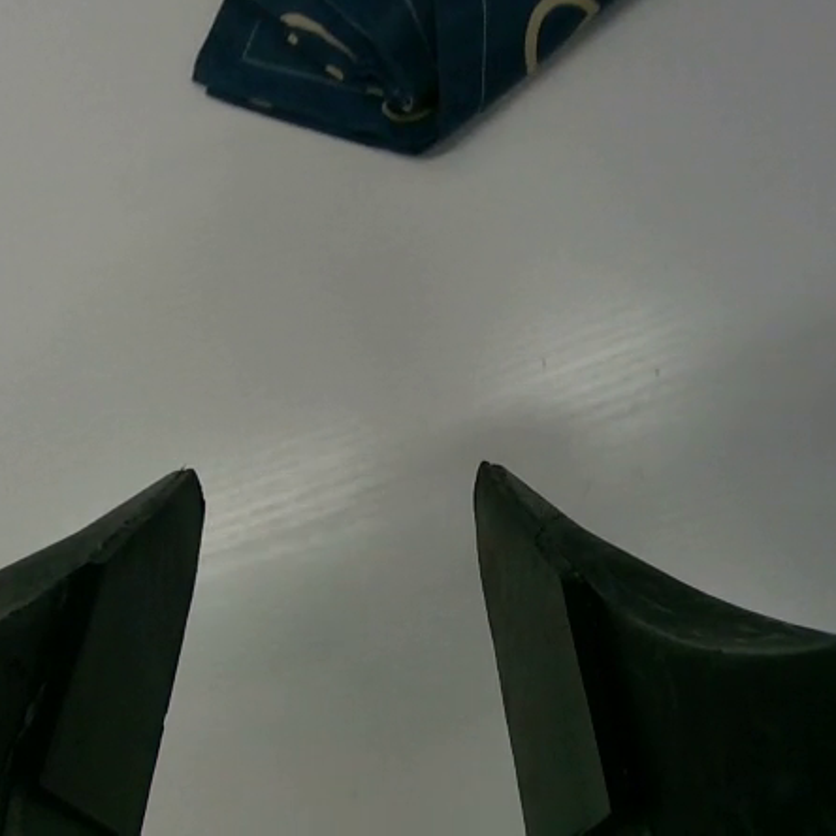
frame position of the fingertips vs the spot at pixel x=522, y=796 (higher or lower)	Higher.
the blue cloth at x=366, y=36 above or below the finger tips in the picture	Above.
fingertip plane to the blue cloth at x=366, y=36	215 mm.
